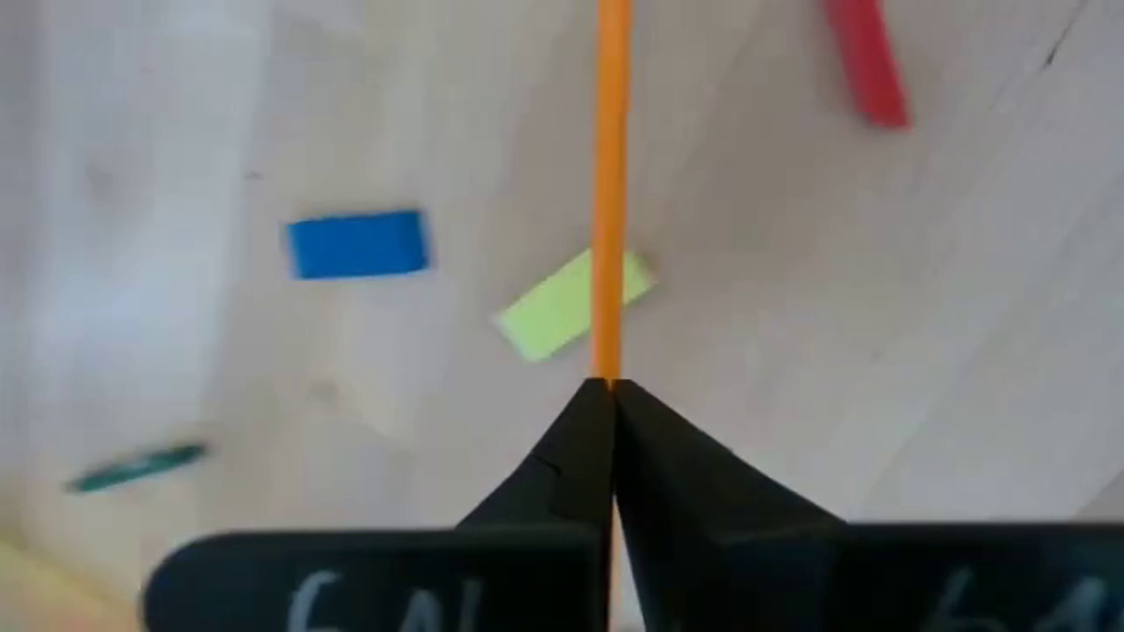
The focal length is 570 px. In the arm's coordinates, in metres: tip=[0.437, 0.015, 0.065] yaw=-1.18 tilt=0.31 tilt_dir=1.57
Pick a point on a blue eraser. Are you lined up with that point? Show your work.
Blue eraser: at (348, 244)
Going straight down, the gripper lands at: (661, 320)
Offset right in the image ≈ -0.109 m
Offset up in the image ≈ 0.020 m
Image right, in the arm's axes = (cos(yaw), sin(yaw)) = (cos(-1.18), sin(-1.18)) = (0.381, -0.925)
Image up, in the arm's axes = (-sin(yaw), cos(yaw)) = (0.925, 0.381)
Move = offset right × image right + offset up × image up = -0.109 × (0.381, -0.925) + 0.020 × (0.925, 0.381) = (-0.023, 0.108) m
Target = tip + move = (0.437, 0.015) + (-0.023, 0.108) = (0.414, 0.123) m
Distance to move = √((-0.023)² + 0.108²) = 0.110 m
Lined up (within 0.02 m)? 0.110 ≥ 0.02, so no
